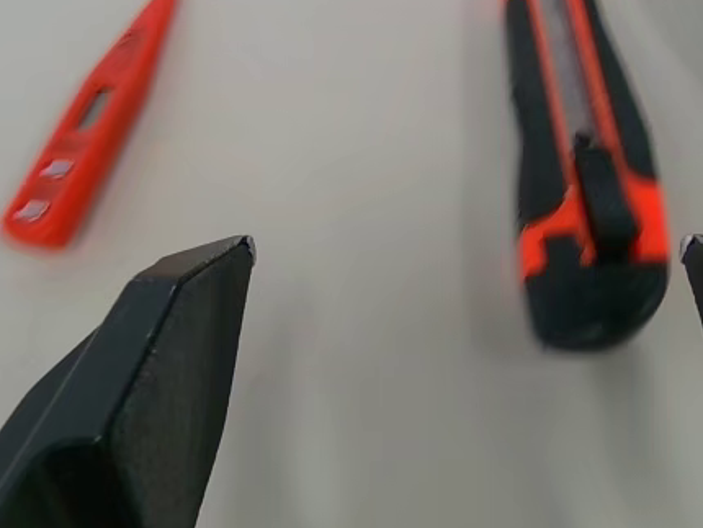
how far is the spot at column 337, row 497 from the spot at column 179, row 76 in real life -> approx. 5.4 in
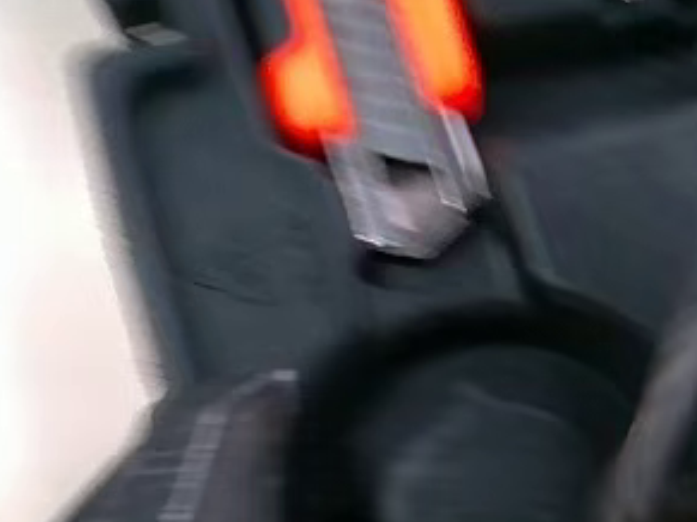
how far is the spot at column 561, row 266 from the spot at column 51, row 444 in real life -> approx. 3.0 in
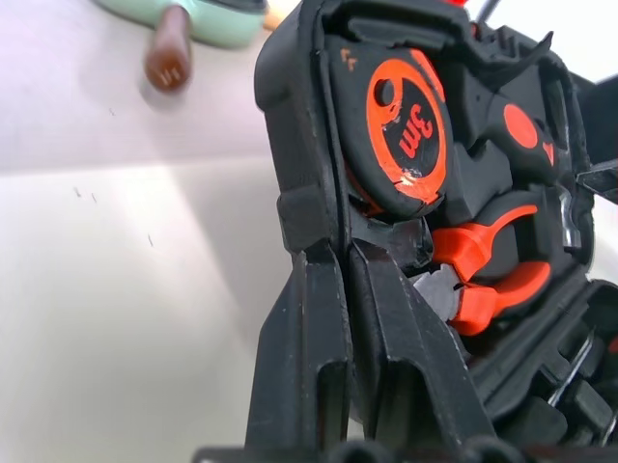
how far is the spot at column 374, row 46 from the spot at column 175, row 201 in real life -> approx. 4.9 in
